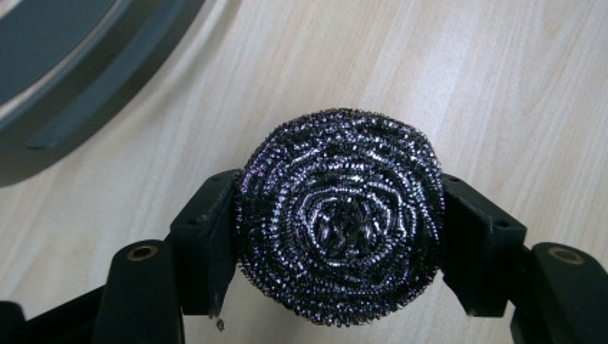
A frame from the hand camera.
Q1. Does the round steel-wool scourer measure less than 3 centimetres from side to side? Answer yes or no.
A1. no

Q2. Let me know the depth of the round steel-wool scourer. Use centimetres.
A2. 7.8

